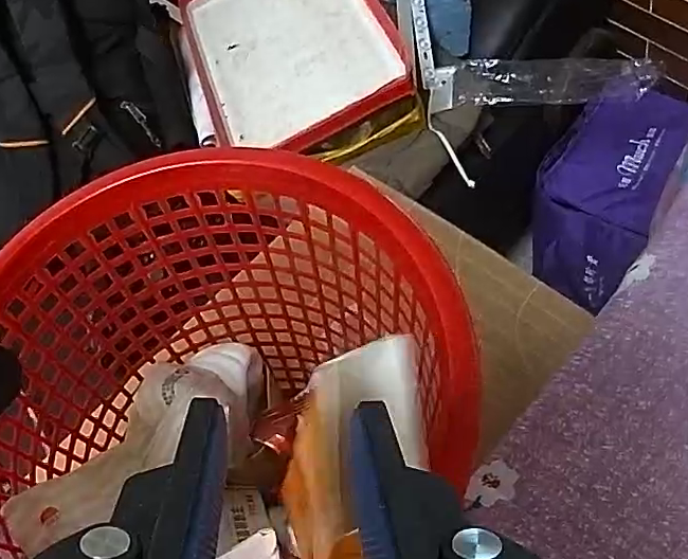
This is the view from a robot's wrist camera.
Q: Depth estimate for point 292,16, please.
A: about 71.9 cm
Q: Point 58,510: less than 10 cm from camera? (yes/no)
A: no
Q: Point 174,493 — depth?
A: about 9.1 cm
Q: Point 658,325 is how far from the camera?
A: about 22.0 cm
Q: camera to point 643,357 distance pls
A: about 21.4 cm
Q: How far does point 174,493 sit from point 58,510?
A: about 16.4 cm
